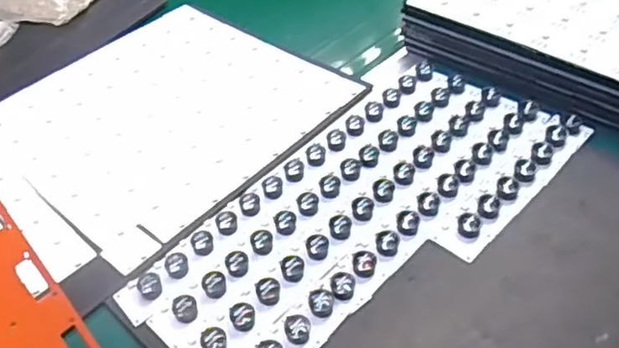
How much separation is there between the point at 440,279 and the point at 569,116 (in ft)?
0.898

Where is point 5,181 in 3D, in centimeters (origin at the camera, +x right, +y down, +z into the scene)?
(-35.0, 1.0, 69.6)

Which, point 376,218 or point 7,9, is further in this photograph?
point 7,9

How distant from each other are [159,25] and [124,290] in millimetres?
476

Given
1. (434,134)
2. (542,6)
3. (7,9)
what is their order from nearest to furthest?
1. (434,134)
2. (542,6)
3. (7,9)

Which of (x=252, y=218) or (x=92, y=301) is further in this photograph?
(x=252, y=218)

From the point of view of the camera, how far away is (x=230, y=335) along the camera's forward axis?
55.8 cm

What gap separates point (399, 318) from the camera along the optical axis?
22.32 inches

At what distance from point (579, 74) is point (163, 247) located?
482 millimetres

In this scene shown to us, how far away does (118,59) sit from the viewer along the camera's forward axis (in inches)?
33.74

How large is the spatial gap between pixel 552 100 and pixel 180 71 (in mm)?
467

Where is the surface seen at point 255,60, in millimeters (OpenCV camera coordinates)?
(-75, -157, 857)

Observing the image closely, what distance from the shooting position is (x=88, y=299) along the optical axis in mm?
584

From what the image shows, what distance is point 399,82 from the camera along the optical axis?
2.583 ft

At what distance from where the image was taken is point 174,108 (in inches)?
31.19

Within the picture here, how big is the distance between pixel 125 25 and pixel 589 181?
660 millimetres

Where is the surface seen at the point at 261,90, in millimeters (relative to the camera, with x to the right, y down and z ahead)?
(-62, -109, 814)

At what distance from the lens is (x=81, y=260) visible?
62.3 cm

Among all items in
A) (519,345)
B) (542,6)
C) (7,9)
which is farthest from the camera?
(7,9)

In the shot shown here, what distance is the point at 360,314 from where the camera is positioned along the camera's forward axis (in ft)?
1.868

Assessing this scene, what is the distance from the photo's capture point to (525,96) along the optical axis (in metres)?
0.780

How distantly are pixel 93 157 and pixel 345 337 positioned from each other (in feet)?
1.219
